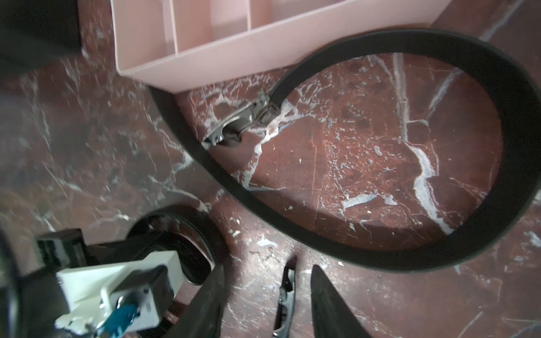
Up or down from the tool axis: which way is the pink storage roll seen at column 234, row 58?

Up.

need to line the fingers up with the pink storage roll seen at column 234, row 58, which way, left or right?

Left.

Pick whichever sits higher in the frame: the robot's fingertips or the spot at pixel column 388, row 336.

The robot's fingertips.

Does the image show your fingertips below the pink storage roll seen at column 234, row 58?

Yes.

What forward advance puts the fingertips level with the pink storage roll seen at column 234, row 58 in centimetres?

13.9 cm.

